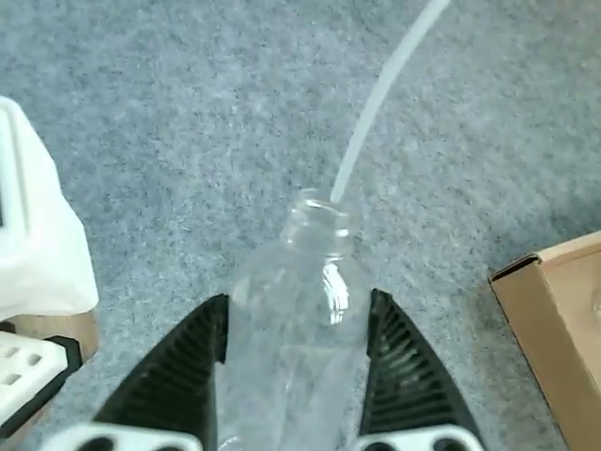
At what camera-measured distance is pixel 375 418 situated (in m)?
0.09

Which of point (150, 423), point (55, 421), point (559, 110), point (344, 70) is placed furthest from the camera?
point (559, 110)

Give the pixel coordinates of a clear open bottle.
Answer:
[301,311]

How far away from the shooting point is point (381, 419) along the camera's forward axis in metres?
0.09

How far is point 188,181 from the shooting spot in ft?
0.75

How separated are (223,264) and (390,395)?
140 mm

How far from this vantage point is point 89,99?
23.7cm

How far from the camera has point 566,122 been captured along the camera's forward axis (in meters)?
0.31

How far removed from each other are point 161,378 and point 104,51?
230 mm

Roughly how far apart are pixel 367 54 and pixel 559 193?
159 mm

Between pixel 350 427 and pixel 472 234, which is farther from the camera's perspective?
pixel 472 234

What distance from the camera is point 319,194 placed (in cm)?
24.2

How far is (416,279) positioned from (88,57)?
228 millimetres

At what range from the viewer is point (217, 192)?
9.07 inches

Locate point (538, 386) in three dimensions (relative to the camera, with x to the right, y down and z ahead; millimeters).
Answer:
(120, 85, 224)

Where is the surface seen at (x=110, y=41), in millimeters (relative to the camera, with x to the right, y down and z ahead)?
(-121, -111, 255)

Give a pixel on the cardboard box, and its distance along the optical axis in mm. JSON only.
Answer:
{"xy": [549, 329], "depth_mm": 207}

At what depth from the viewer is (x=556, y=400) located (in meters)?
0.21

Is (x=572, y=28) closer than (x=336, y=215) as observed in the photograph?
No
